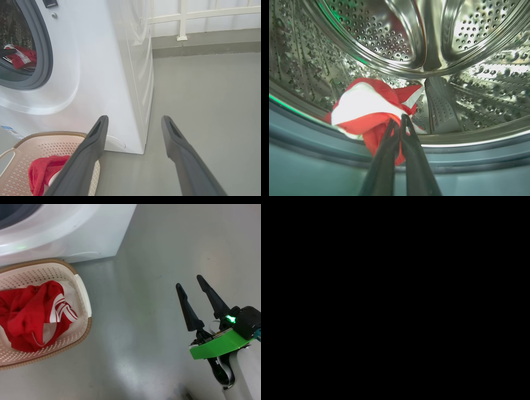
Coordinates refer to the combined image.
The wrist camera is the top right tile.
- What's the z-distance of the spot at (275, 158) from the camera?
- Looks like 0.102 meters.
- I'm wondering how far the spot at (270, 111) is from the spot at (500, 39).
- It's about 0.383 meters.
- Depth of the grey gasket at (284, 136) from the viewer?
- 0.115 meters from the camera.
